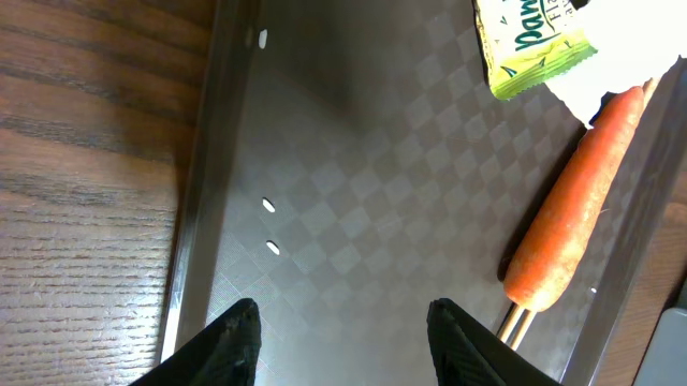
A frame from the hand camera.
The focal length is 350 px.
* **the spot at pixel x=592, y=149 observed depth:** 191 mm
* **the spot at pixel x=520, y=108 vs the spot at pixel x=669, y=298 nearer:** The spot at pixel x=520, y=108
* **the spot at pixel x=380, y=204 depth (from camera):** 158 mm
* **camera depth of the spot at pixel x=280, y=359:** 157 mm
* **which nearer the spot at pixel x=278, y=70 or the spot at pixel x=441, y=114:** The spot at pixel x=278, y=70
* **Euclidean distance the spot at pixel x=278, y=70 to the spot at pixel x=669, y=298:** 409 mm
